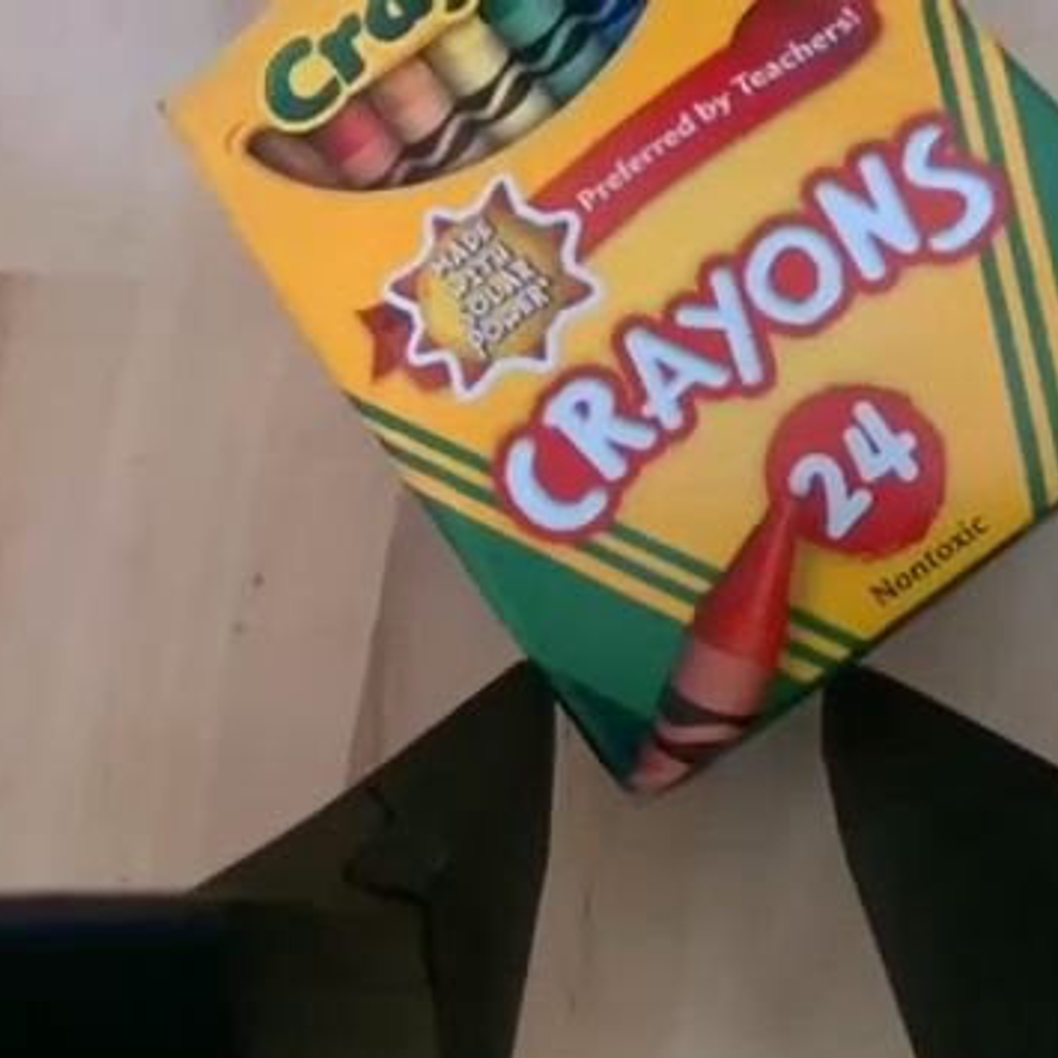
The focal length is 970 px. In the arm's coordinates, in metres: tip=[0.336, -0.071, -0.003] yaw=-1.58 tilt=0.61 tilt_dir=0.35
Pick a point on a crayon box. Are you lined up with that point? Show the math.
Crayon box: at (755, 311)
Spot straight below the gripper: (696, 713)
Gap right in the image ≈ 0.011 m
Gap up in the image ≈ 0.037 m
Image right, in the arm's axes = (cos(yaw), sin(yaw)) = (cos(-1.58), sin(-1.58)) = (-0.009, -1.000)
Image up, in the arm's axes = (-sin(yaw), cos(yaw)) = (1.000, -0.009)
Move = gap right × image right + gap up × image up = 0.011 × (-0.009, -1.000) + 0.037 × (1.000, -0.009) = (0.037, -0.011) m
New position = tip + move = (0.336, -0.071) + (0.037, -0.011) = (0.373, -0.082) m
Distance to move = √(0.037² + (-0.011)²) = 0.039 m
Lined up (within 0.02 m)? 0.039 ≥ 0.02, so no
